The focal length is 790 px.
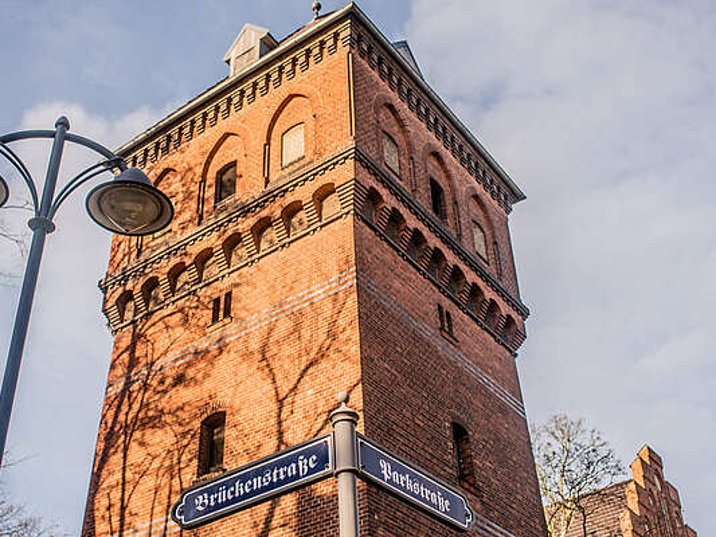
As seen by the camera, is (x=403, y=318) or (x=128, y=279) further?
(x=128, y=279)

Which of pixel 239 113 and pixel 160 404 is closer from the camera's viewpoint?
pixel 160 404

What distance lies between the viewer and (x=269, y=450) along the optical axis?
1287 cm

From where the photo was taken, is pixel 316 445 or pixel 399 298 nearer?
pixel 316 445

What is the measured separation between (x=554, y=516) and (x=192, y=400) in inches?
644

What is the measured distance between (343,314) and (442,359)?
115 inches

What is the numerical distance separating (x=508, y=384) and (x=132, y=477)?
27.8 feet

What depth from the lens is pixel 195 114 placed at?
63.5ft

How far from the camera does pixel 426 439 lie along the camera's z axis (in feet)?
44.7

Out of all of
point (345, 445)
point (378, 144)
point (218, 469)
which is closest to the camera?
point (345, 445)

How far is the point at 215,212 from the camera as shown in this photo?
16.9 m

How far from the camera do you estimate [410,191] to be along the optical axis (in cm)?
1698

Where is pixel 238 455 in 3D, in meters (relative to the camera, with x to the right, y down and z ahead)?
(-2.04, 3.19, 13.34)

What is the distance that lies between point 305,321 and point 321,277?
0.88 metres

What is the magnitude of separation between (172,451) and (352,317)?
14.5ft

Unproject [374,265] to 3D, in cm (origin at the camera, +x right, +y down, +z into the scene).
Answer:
(29, -6, 1445)

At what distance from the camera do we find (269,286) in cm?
1498

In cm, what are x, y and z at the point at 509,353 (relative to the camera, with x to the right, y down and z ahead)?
(361, 203, 1884)

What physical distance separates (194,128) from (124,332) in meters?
5.37

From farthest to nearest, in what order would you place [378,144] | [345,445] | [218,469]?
[378,144] → [218,469] → [345,445]

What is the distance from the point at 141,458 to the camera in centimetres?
1506

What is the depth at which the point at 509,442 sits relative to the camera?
16861 mm

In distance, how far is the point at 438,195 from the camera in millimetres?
18679
